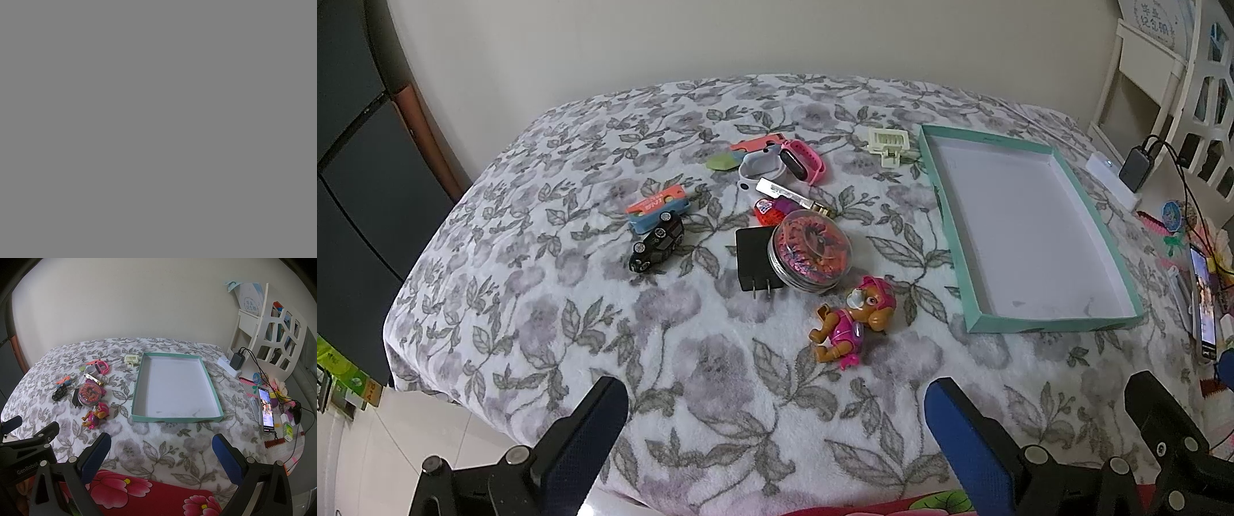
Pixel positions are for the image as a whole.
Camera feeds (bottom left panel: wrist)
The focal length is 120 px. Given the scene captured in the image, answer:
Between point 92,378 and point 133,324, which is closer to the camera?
point 92,378

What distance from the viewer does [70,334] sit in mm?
623

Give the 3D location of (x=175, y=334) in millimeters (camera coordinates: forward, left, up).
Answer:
(641, -86, 368)

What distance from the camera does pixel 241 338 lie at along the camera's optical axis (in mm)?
592

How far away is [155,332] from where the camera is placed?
0.641m

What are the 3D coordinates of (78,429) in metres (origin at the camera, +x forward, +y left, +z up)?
(0.266, 0.222, -0.084)

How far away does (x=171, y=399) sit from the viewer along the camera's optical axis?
349 mm

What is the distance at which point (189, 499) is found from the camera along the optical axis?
0.118 m

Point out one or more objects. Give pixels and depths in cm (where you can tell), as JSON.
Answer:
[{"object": "phone", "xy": [266, 409]}, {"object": "empty teal tray", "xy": [176, 418], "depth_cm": 28.3}, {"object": "red floral quilt", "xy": [143, 492], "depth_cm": 11.4}, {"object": "black toy car", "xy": [59, 392], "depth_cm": 31.8}, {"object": "white shelf", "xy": [277, 337]}, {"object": "cream clip", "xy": [131, 360], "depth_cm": 42.8}]

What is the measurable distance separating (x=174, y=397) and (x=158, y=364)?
0.175 m

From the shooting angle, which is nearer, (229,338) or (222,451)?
(222,451)

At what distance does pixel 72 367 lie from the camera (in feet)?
1.486

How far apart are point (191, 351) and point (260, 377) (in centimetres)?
36.2

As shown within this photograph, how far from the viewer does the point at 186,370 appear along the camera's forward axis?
1.458ft

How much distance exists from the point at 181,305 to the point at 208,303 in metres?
0.149

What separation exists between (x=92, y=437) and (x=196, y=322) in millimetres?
714

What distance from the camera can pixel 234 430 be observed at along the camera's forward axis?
0.946 feet

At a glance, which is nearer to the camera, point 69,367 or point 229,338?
point 69,367
